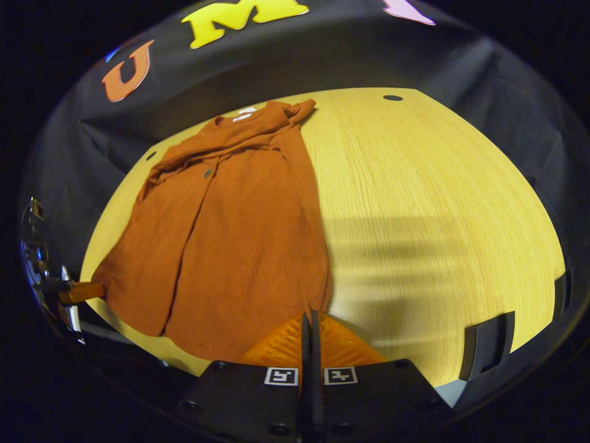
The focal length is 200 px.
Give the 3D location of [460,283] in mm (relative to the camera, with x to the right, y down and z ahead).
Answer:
(154, 66, 129)

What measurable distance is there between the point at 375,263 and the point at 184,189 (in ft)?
1.147

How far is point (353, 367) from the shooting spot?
6.1 centimetres

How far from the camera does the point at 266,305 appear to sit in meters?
0.171

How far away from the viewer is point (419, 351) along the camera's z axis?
10.7 cm

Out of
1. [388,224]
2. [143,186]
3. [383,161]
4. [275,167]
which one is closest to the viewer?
[388,224]

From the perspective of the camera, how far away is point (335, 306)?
0.515 feet

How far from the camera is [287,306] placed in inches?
6.58

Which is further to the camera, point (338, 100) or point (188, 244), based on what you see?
point (338, 100)

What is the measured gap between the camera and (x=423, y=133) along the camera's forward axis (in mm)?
275

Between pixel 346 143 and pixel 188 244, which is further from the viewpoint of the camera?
pixel 346 143

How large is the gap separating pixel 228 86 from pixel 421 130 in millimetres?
581

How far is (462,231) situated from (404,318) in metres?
0.124

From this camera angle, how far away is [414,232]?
0.176 metres

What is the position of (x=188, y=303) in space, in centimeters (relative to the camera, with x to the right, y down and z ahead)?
(-12.8, 10.7, 18.9)

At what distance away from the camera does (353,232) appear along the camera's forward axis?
19.8cm

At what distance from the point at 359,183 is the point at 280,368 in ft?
0.771

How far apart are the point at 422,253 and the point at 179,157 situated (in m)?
0.471

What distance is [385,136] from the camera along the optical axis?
0.292 metres

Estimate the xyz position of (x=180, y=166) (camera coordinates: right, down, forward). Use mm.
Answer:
(-261, -142, 380)

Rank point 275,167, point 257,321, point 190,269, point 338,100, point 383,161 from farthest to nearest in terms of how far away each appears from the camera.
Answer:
1. point 338,100
2. point 275,167
3. point 383,161
4. point 190,269
5. point 257,321

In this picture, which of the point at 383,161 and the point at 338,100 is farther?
the point at 338,100

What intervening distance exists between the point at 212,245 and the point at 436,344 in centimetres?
27.2
